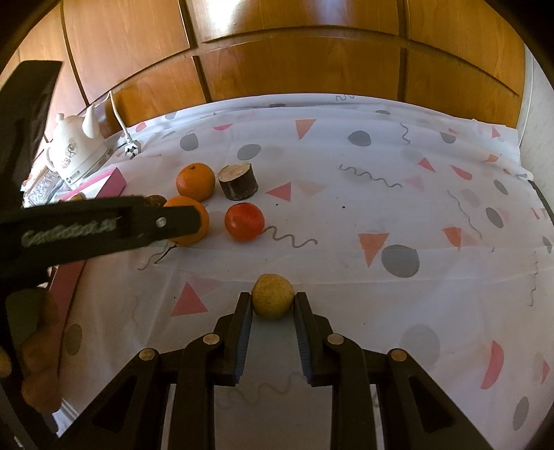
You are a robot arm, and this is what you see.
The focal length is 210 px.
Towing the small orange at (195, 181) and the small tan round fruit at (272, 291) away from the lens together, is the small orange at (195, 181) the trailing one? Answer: no
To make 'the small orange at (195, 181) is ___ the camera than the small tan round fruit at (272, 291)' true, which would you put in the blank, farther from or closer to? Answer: farther from
